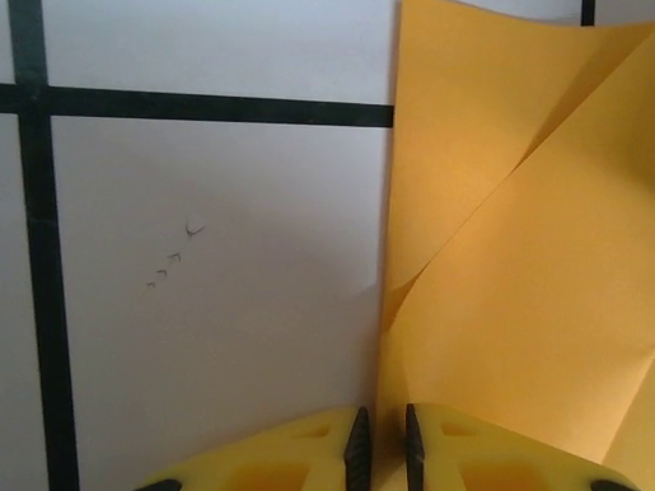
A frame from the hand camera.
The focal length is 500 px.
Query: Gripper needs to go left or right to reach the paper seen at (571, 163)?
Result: I'd say right.
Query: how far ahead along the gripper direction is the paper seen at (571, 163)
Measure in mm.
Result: 32 millimetres from the fingertips.
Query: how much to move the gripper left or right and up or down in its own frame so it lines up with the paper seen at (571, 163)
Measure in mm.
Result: The gripper should go 38 millimetres to the right and 41 millimetres up.
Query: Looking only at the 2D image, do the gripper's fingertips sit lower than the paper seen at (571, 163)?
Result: Yes.
